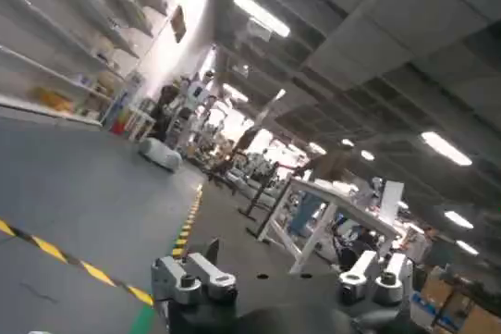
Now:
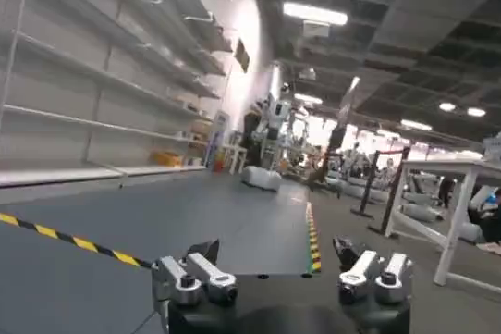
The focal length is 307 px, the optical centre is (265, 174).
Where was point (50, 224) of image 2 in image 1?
out of view
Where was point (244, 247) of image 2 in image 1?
[105, 217]
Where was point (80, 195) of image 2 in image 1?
out of view
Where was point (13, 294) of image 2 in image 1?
out of view
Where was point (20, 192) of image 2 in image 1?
out of view
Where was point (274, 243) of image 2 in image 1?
[141, 221]
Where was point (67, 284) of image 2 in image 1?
out of view
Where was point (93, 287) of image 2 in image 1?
out of view
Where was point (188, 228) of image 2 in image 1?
[46, 181]
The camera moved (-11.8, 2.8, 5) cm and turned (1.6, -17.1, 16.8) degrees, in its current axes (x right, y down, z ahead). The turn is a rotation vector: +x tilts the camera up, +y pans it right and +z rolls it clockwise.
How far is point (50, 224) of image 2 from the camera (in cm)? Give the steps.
Same point in image 1: out of view, so can't triangulate
Estimated depth ≈ 131.3 cm
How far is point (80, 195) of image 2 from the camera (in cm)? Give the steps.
Same point in image 1: out of view, so can't triangulate
Estimated depth ≈ 188.6 cm
